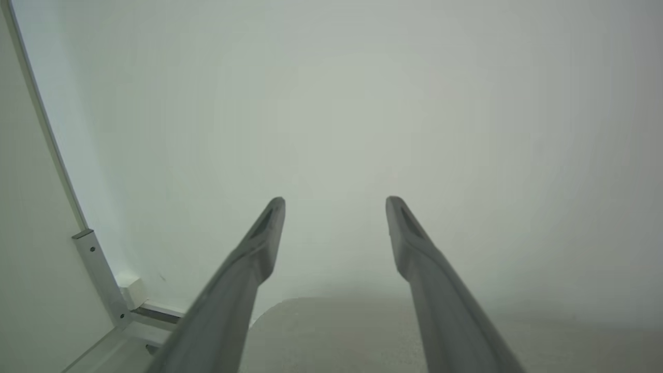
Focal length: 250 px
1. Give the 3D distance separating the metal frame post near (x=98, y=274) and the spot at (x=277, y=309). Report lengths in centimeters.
~56.7 cm
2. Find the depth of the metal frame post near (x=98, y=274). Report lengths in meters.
~0.658 m
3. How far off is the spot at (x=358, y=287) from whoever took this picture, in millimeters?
~576 mm
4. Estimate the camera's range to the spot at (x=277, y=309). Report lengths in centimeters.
~45.9 cm
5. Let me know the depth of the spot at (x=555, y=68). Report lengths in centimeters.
~37.3 cm
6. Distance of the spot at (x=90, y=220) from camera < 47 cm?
no
